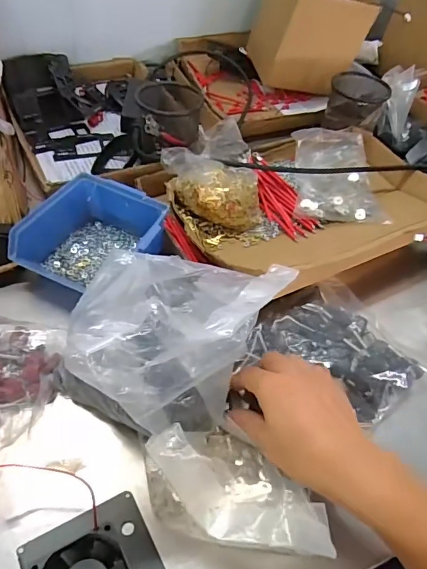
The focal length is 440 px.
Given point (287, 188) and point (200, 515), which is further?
point (287, 188)

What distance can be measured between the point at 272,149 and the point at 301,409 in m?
0.414

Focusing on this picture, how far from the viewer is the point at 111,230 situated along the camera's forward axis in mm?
536

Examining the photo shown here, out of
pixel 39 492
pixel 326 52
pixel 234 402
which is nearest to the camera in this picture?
pixel 39 492

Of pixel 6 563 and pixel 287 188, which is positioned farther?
pixel 287 188

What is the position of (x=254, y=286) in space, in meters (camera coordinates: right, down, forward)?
(0.033, 0.002, 0.351)

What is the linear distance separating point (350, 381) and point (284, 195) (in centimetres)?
26.2

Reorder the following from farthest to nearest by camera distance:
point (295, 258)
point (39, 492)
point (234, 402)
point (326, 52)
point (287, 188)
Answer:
point (326, 52), point (287, 188), point (295, 258), point (234, 402), point (39, 492)

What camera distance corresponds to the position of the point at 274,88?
2.477ft

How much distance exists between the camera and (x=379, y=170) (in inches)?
23.35

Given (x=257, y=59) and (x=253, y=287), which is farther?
(x=257, y=59)

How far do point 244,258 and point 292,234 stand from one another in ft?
0.233

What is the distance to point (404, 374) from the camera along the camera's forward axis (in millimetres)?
415

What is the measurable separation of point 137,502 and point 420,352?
32.0cm

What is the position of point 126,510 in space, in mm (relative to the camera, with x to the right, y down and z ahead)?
(-69, 179, 346)

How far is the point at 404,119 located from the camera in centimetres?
68.3

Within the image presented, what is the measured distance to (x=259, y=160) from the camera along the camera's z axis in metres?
0.604

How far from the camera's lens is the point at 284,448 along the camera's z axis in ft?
1.042

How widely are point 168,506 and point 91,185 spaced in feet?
1.157

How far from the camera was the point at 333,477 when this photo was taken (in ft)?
0.996

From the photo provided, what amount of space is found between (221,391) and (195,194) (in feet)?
0.827

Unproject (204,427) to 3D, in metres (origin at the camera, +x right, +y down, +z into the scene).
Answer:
(-0.007, 0.121, 0.369)

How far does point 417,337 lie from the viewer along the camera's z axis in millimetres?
475
